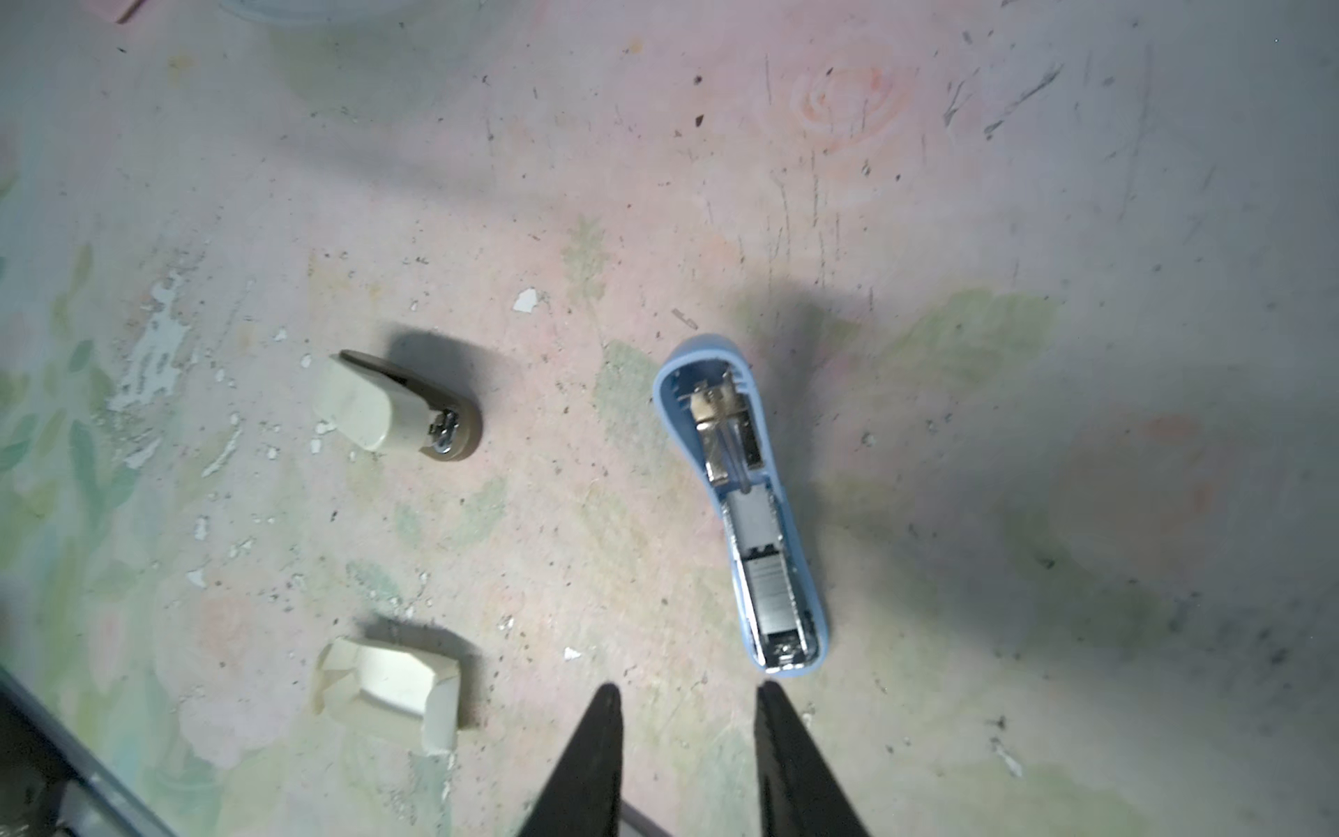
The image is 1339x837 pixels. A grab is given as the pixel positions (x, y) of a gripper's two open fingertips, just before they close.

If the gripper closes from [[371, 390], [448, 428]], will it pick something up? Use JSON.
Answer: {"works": false, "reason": "finger_hits_object"}

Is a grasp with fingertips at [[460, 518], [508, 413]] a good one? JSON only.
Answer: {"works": false, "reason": "misses"}

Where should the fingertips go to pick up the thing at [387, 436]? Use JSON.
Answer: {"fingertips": [[388, 460], [429, 356]]}

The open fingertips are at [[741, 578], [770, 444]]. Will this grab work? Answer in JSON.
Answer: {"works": false, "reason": "too_narrow"}

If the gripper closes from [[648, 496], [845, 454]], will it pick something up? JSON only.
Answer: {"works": true}

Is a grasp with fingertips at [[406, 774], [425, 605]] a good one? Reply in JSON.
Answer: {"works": true}

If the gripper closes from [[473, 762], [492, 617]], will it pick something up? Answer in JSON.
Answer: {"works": false, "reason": "slips"}

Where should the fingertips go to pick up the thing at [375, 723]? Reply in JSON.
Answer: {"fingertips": [[400, 756], [403, 611]]}

